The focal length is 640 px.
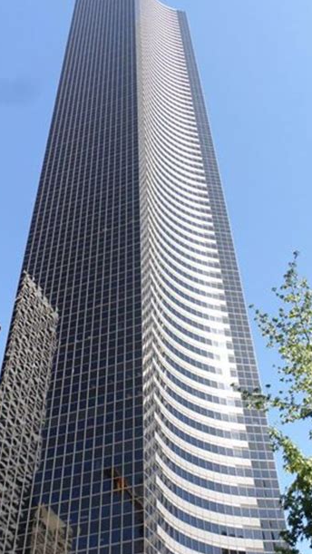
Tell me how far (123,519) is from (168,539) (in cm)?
853

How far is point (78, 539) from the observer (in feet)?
243

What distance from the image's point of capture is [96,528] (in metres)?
74.1

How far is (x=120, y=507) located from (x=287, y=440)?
60771mm

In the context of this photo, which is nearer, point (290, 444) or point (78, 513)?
point (290, 444)

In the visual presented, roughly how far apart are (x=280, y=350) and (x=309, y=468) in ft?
12.5

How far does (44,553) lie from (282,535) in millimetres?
64448

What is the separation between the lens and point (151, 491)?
77730mm

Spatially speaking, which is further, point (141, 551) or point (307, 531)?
point (141, 551)

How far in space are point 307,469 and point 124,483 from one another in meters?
62.8

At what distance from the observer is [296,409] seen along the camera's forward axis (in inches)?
743

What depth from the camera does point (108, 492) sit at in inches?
3031

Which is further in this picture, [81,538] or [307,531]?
[81,538]

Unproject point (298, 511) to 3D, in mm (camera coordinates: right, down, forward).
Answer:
(3694, 6076, 16470)

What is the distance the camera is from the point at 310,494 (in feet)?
54.2

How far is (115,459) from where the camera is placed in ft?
263

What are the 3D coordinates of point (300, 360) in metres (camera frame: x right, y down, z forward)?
(4.41, 2.55, 19.43)

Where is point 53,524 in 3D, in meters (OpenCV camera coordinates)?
(-12.28, 29.60, 76.92)

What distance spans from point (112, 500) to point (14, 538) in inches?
521

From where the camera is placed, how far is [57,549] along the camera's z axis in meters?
75.1

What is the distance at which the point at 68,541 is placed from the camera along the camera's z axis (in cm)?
7473
